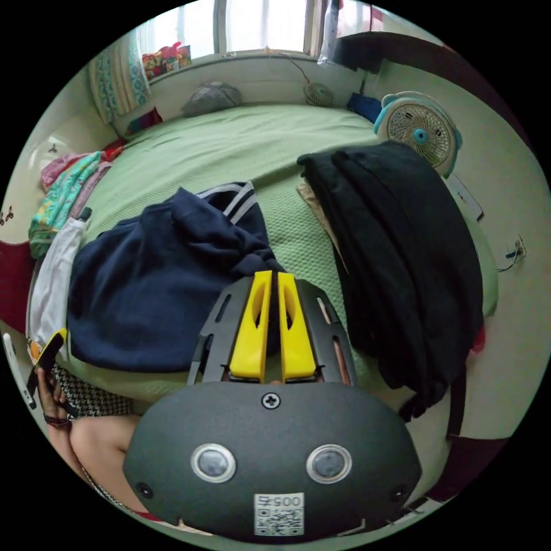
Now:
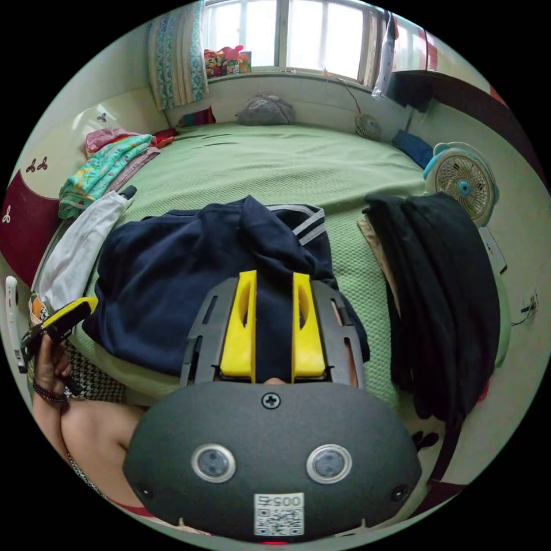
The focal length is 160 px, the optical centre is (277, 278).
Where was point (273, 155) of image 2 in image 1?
[214, 141]
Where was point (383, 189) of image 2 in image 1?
[325, 150]
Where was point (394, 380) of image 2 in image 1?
[354, 344]
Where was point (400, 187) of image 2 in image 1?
[348, 146]
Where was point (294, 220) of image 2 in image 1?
[225, 200]
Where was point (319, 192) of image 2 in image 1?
[258, 166]
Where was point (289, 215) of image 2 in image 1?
[221, 197]
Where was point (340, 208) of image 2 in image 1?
[277, 177]
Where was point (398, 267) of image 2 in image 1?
[334, 222]
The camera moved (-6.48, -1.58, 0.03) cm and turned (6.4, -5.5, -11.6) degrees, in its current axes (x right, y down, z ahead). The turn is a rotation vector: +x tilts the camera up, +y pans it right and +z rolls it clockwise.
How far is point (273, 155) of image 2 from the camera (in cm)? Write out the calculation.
In image 1: (214, 141)
Lens distortion: too large to triangulate
Estimated depth: about 45.2 cm
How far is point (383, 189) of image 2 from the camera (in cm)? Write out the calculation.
In image 1: (325, 150)
Lens distortion: too large to triangulate
Estimated depth: about 33.6 cm
